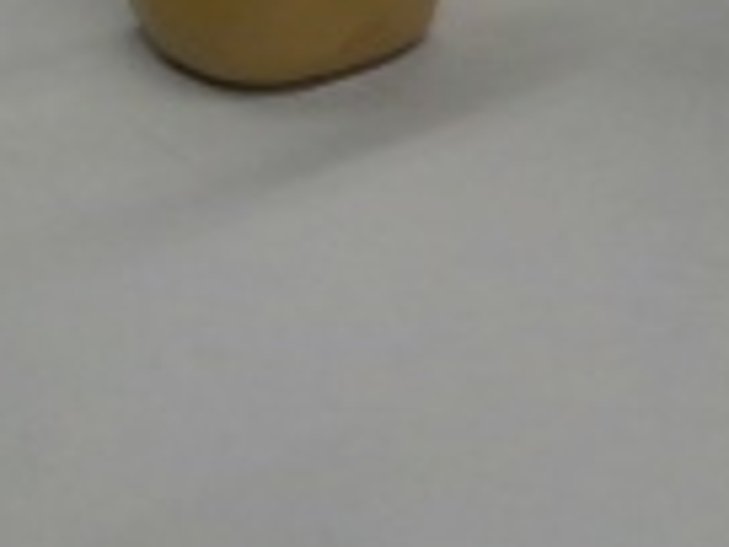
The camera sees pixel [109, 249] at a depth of 24 centimetres.
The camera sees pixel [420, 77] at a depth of 31 centimetres.
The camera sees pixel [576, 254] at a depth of 25 centimetres.
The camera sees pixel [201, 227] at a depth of 25 centimetres.
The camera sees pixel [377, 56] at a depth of 31 centimetres.
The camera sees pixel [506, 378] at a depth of 21 centimetres.
